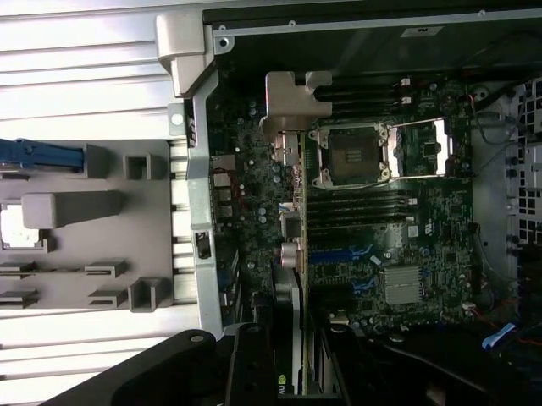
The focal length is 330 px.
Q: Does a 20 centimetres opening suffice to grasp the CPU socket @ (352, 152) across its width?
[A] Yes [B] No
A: A
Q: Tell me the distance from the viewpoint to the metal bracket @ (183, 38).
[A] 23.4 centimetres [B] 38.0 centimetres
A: A
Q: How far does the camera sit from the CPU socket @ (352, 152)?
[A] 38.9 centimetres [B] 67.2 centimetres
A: A
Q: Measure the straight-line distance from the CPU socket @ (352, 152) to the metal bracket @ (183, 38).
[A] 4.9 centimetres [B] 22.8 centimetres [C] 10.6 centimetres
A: B
